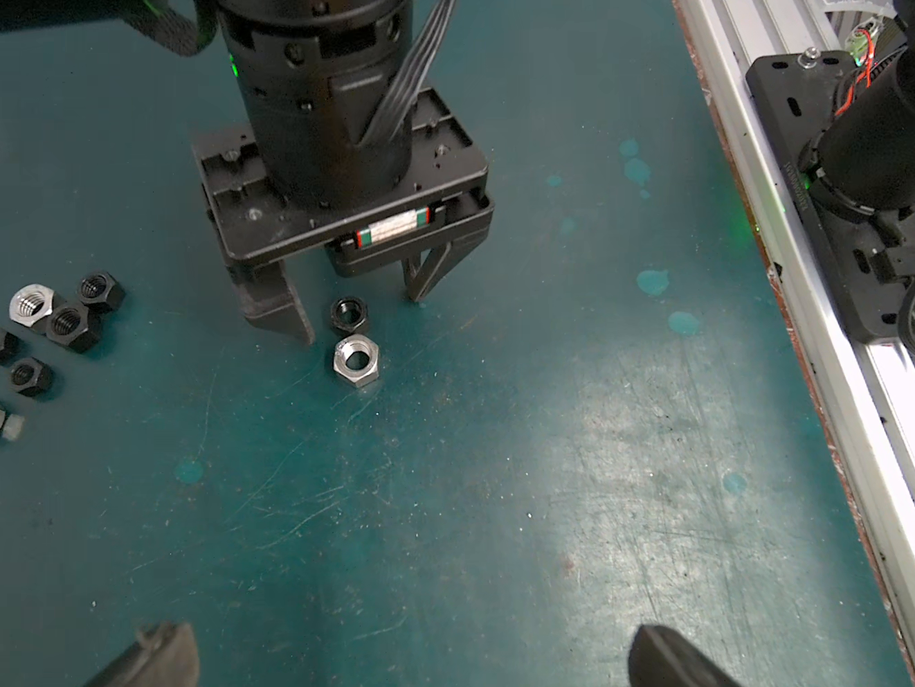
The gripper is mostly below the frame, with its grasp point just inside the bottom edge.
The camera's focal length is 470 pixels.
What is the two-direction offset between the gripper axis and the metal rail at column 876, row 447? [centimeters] 23.8 centimeters right and 4.5 centimeters down.
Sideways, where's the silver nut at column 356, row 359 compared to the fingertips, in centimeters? 3.1 centimeters left.
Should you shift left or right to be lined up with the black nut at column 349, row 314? Left.
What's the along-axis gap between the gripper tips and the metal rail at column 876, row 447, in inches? About 5.4 inches.
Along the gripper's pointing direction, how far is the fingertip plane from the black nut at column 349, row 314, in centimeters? About 19.2 centimeters.
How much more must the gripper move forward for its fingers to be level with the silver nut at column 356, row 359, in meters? About 0.175 meters.
